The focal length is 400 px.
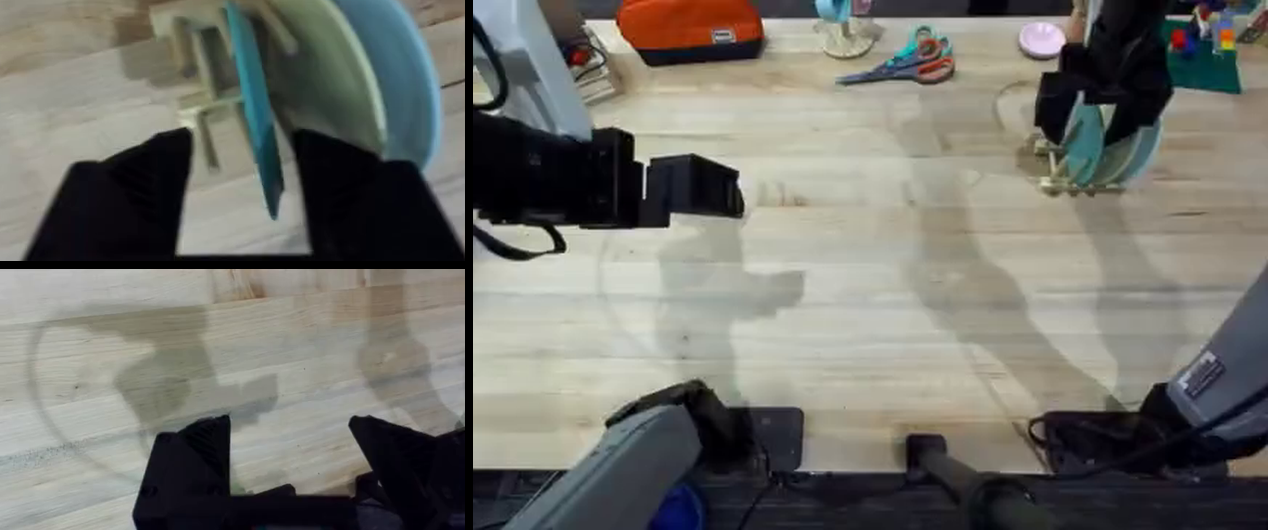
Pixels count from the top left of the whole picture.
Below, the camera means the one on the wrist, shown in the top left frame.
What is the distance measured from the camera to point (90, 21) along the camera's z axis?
0.753ft

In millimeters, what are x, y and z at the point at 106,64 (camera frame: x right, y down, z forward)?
(-78, -41, 247)

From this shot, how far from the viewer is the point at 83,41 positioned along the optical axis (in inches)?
9.29

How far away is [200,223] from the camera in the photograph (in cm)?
35.0

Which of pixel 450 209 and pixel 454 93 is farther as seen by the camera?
pixel 450 209

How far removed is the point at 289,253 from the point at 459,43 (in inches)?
9.62

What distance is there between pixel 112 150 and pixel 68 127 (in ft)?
0.113

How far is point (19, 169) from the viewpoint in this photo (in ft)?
0.923

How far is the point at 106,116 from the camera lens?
0.882ft

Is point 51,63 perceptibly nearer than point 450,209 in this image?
Yes

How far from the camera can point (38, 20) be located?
8.80 inches

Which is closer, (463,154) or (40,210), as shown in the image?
(40,210)

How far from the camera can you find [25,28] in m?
0.225

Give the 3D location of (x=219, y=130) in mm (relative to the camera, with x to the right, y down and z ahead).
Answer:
(-9, 0, 294)

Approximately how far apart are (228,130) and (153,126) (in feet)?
0.180

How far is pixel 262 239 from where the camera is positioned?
38.0 centimetres

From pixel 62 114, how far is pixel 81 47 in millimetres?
50
